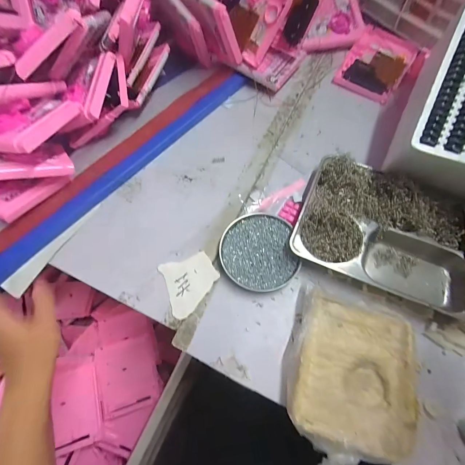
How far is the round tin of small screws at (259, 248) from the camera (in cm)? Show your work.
Edges: (219, 260), (300, 260)
True span ≈ 13.8 cm
Span in pixels = 300 - 219 = 81 px
Focal length ≈ 270 px
Distance from the camera = focal length * true span / span in pixels = 270 * 13.8 / 81 = 46.0 cm
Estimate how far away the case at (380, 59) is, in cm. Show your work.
Edges: (351, 47), (415, 78)
True span ≈ 16.6 cm
Span in pixels = sqrt((415 - 351)^2 + (78 - 47)^2) = 71 px
Distance from the camera = focal length * true span / span in pixels = 270 * 16.6 / 71 = 63.1 cm
